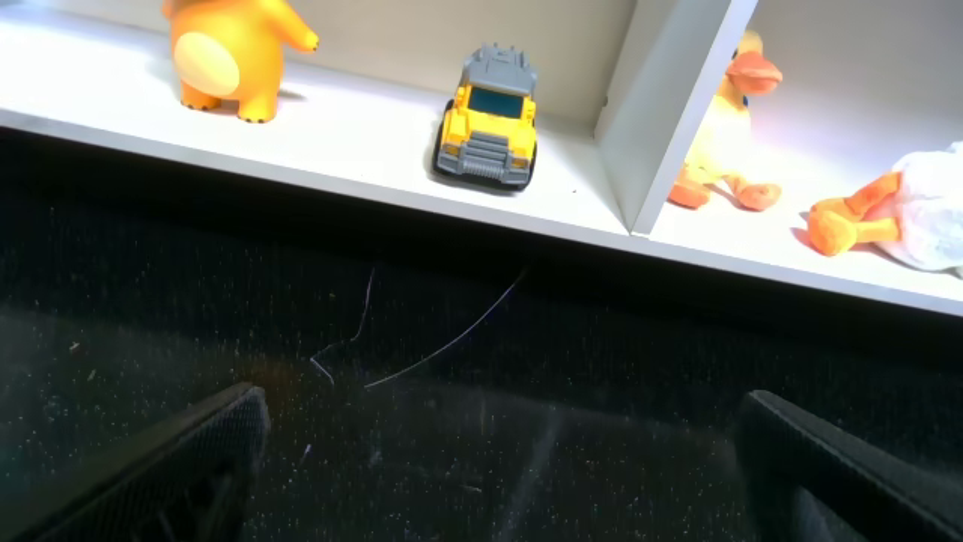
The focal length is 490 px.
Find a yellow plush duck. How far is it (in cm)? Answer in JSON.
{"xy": [719, 149], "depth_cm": 34.4}
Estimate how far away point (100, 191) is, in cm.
39.3
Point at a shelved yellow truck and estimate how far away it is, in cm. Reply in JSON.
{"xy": [486, 148], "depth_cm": 27.9}
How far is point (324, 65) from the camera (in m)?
0.44
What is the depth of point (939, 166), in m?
0.30
